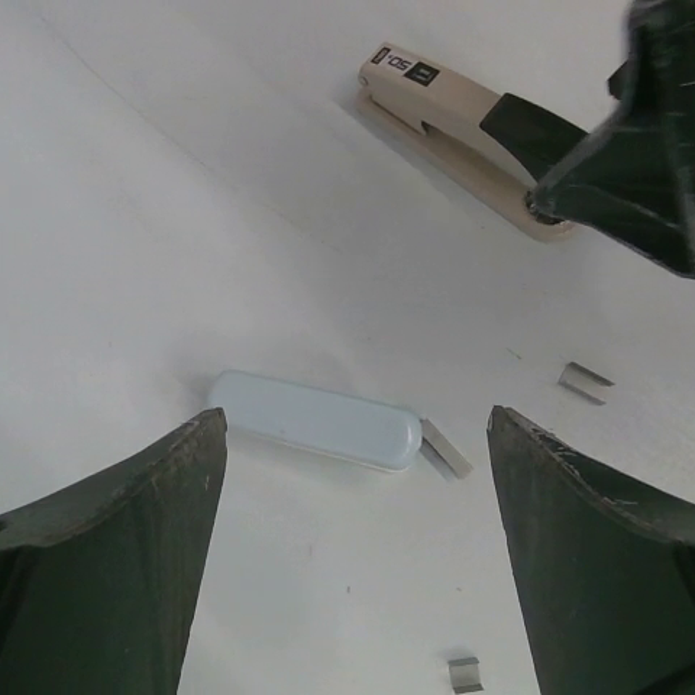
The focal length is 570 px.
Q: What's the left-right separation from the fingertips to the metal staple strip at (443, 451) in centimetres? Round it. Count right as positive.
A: +5
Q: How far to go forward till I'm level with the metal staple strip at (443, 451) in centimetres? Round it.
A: 7
